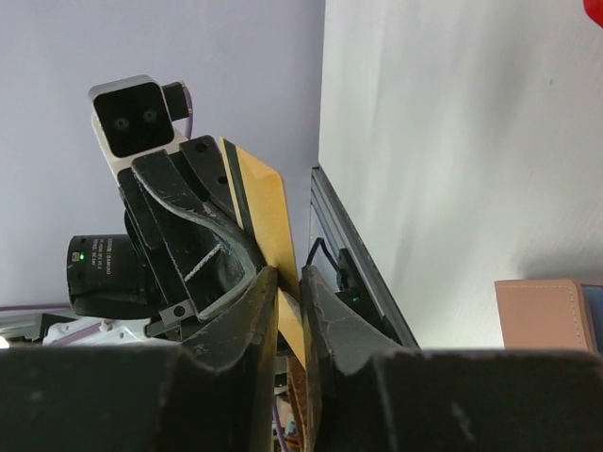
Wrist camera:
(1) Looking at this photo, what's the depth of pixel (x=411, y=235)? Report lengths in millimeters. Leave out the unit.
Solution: 389
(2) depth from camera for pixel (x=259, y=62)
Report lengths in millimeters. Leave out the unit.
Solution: 619
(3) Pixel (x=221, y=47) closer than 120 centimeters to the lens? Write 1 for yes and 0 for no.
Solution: 1
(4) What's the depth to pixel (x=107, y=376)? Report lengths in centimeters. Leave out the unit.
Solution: 3.2
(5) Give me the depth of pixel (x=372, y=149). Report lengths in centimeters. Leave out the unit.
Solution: 46.0
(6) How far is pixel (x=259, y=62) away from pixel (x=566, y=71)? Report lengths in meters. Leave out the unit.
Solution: 0.493
